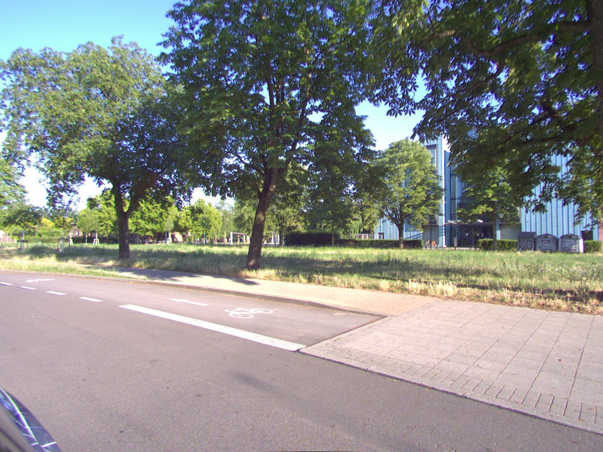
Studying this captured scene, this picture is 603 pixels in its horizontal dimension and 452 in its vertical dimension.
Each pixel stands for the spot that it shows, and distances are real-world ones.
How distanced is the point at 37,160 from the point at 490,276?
61.7 feet

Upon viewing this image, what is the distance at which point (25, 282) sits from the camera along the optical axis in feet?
43.3

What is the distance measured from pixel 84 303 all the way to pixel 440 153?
4647 centimetres

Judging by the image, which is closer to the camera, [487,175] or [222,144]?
[487,175]

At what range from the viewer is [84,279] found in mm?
13808

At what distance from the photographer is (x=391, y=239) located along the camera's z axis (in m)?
51.6

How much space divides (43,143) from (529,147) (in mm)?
18883

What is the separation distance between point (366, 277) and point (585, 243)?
98.4 ft

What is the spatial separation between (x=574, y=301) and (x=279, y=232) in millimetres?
41293

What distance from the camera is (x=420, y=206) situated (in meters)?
34.1

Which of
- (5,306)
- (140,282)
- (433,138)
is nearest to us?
(5,306)

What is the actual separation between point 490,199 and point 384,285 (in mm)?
25256

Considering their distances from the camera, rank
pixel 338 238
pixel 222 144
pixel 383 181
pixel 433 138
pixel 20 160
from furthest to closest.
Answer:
pixel 338 238
pixel 20 160
pixel 222 144
pixel 383 181
pixel 433 138

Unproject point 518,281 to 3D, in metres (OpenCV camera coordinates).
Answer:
(5.69, 1.40, 9.63)

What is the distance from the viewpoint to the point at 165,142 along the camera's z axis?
62.1ft

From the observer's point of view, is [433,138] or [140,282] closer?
[433,138]

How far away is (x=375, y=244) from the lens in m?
44.6

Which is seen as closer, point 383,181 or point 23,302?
point 23,302

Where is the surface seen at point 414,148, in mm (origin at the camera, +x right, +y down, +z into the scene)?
(10859, -7212, 35463)

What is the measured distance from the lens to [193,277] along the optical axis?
12812mm

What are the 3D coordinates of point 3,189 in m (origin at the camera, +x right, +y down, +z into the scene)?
(-35.13, -4.20, 45.91)

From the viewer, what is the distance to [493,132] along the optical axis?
9772mm

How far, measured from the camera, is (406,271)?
524 inches
